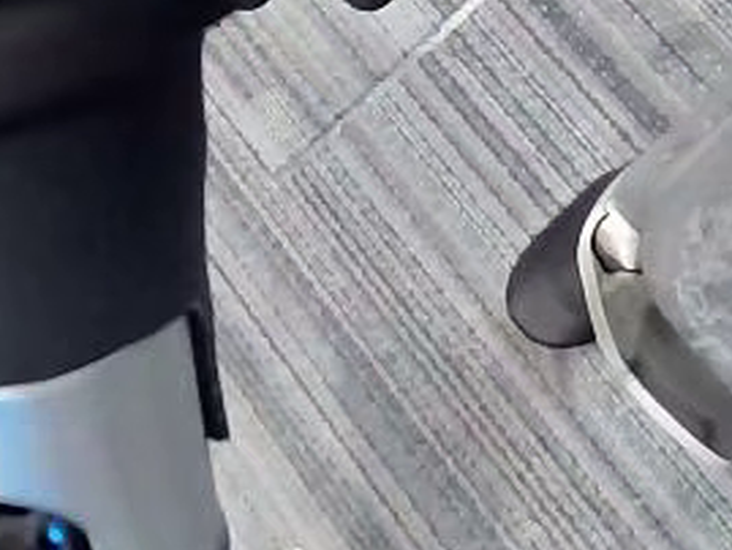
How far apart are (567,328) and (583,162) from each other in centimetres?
9.4

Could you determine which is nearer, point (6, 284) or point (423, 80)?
point (6, 284)

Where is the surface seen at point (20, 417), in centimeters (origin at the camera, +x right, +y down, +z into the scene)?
(-2.4, 1.0, 5.5)

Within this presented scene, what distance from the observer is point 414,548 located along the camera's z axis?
1.718 ft

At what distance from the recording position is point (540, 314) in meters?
0.481

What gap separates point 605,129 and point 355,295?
0.174 metres

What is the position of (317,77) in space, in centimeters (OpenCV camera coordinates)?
(-3.1, -12.7, 52.0)

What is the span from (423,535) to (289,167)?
0.238 m

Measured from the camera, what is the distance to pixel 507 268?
0.498m

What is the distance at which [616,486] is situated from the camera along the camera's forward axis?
1.612 ft

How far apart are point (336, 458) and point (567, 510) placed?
13.5 cm

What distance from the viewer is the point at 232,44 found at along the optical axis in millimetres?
533

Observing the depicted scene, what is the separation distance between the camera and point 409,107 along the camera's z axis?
507mm

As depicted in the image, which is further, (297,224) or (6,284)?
(297,224)

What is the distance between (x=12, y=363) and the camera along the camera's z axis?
5.3 centimetres

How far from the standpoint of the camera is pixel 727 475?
1.574ft

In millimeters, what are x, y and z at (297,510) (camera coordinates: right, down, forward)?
(-45, 149, 541)

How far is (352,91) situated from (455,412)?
205 mm

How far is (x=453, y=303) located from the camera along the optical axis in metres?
0.506

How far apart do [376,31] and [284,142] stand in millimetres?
91
